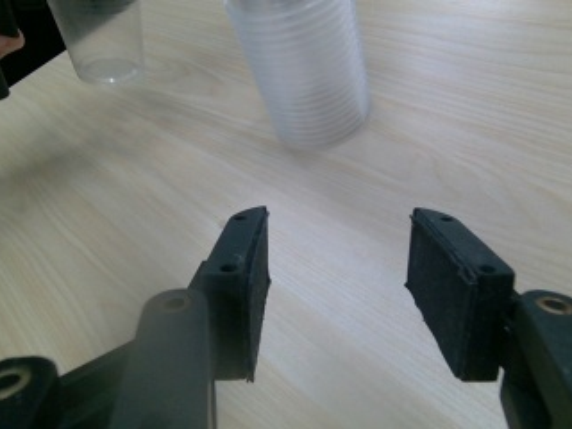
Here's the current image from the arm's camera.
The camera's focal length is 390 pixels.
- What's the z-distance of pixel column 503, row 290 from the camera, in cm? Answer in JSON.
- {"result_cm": 7}
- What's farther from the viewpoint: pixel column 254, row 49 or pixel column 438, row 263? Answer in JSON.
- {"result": "pixel column 254, row 49"}
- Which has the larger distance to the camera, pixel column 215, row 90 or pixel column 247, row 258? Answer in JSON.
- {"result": "pixel column 215, row 90"}
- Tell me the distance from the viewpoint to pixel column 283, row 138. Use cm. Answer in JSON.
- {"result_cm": 27}
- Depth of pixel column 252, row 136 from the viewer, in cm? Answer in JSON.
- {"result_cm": 29}
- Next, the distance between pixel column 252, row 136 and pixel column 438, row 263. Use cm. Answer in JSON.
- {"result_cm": 22}
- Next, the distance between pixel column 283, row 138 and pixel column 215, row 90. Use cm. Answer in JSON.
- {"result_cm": 11}
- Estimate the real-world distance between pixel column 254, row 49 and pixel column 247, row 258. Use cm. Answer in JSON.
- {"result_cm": 17}
